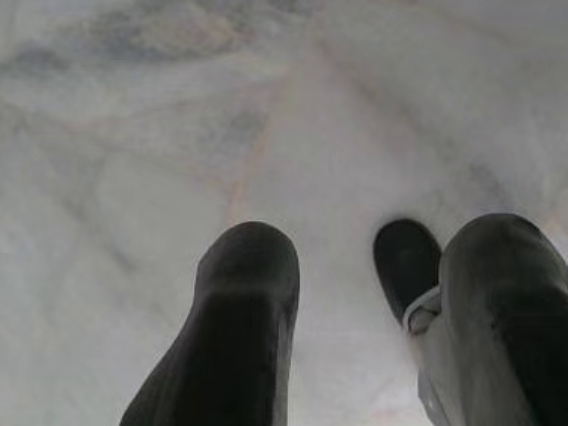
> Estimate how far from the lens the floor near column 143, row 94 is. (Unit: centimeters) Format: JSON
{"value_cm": 64.4}
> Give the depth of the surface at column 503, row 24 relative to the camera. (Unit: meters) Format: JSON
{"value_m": 0.566}
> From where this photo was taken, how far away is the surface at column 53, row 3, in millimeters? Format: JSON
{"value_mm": 658}
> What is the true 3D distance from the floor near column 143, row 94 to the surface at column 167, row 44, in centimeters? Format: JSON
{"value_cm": 5.7}
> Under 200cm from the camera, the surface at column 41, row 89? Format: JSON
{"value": true}
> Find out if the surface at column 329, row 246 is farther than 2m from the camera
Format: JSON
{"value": false}
